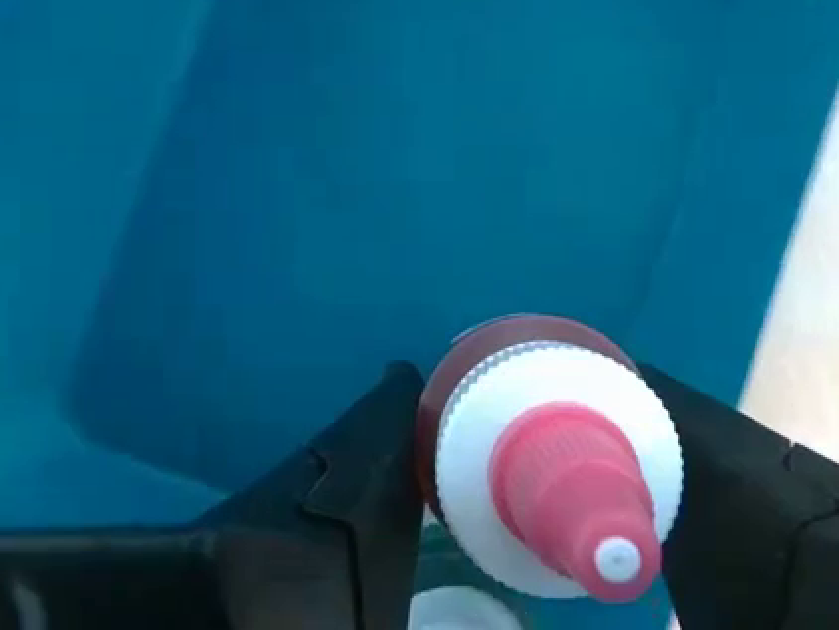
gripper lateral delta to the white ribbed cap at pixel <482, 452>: 0.008 metres to the left
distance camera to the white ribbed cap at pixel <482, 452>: 0.073 metres
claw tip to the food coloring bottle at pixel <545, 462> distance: 0.044 metres
